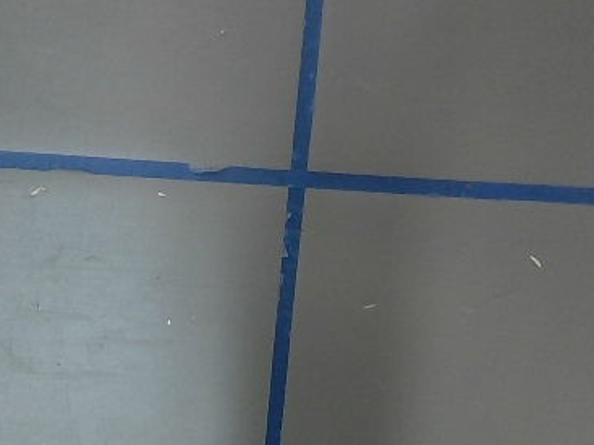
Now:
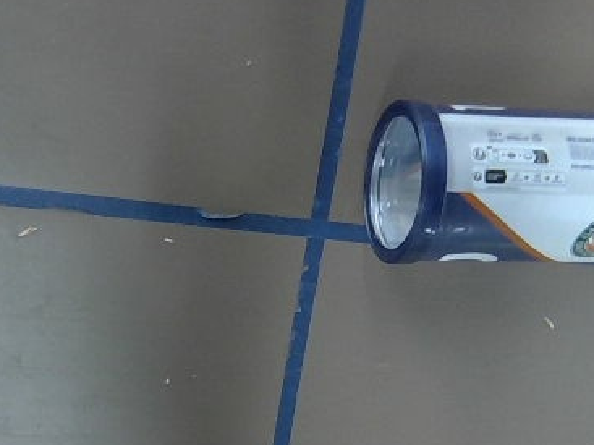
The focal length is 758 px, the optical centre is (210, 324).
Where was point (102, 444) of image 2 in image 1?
[114, 381]
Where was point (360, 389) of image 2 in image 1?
[350, 329]
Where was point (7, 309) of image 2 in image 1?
[25, 261]
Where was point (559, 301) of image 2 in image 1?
[545, 240]
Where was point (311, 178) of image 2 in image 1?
[289, 132]
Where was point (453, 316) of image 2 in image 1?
[437, 257]
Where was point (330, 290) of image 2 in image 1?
[315, 235]
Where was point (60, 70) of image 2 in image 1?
[58, 48]
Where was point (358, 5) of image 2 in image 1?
out of view
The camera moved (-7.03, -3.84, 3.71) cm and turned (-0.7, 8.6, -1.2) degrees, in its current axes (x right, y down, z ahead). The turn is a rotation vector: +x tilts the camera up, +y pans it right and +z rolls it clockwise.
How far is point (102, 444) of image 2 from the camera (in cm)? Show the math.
Same point in image 1: (114, 381)
Lens distortion: small
Without the rotation = (114, 381) rotated by (0.7, -8.6, 1.2) degrees = (-6, 370)
Shift in x = -6 - 102 = -108 px
Pixels from centre = -6 - 210 = -216 px
Depth = (focal length * move right - pixels from centre * move ahead) / shift = (758 * (-7.03) - (-216) * 3.71) / (-108) = (-5328.74 - (-801.36)) / (-108) = -4527.38 / (-108) = 41.9 cm
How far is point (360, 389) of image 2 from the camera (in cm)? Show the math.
Same point in image 1: (350, 329)
Lens distortion: small
Without the rotation = (350, 329) rotated by (0.7, -8.6, 1.2) degrees = (235, 321)
Shift in x = 235 - 360 = -125 px
Pixels from centre = 235 - 210 = 25 px
Depth = (focal length * move right - pixels from centre * move ahead) / shift = (758 * (-7.03) - 25 * 3.71) / (-125) = (-5328.74 - 92.75) / (-125) = -5421.49 / (-125) = 43.4 cm
